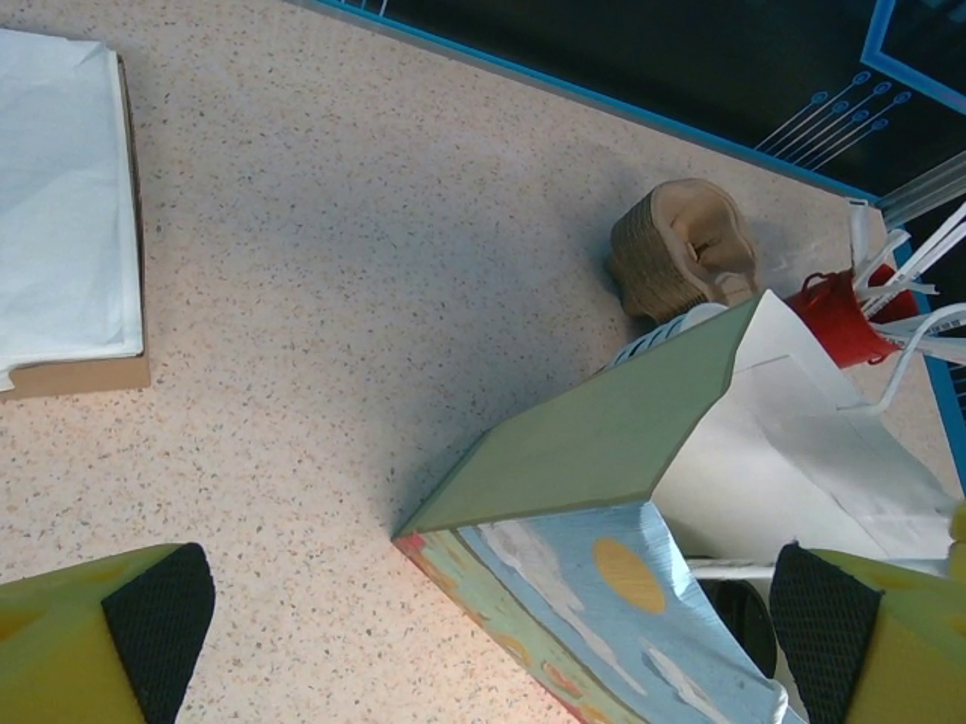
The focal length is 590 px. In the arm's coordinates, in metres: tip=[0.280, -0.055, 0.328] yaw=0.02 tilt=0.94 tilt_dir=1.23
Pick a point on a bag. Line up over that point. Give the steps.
Bag: at (604, 438)
Going straight down, the gripper lands at: (263, 590)
Gap right in the image ≈ 0.101 m
Gap up in the image ≈ 0.059 m
Image right, in the arm's axes = (cos(yaw), sin(yaw)) = (cos(0.02), sin(0.02)) = (1.000, 0.020)
Image up, in the arm's axes = (-sin(yaw), cos(yaw)) = (-0.020, 1.000)
Move = gap right × image right + gap up × image up = 0.101 × (1.000, 0.020) + 0.059 × (-0.020, 1.000) = (0.100, 0.061) m
Goal = tip + move = (0.280, -0.055) + (0.100, 0.061) = (0.380, 0.006) m
Length of the move = √(0.100² + 0.061²) = 0.117 m
Lined up already (within 0.02 m)? 0.117 ≥ 0.02, so no
